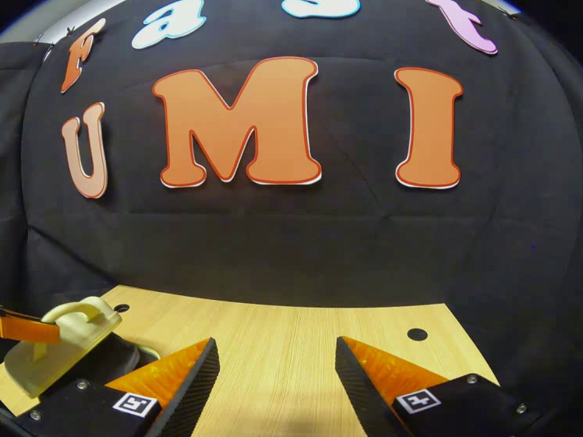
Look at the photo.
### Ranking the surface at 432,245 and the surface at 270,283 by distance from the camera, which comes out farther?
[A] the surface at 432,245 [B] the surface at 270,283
[B] the surface at 270,283

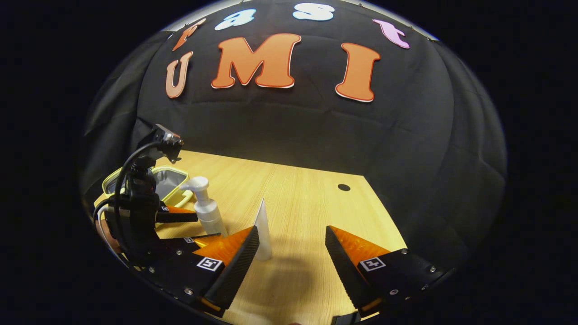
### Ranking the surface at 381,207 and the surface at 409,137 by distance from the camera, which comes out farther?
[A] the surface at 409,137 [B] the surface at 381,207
[A] the surface at 409,137

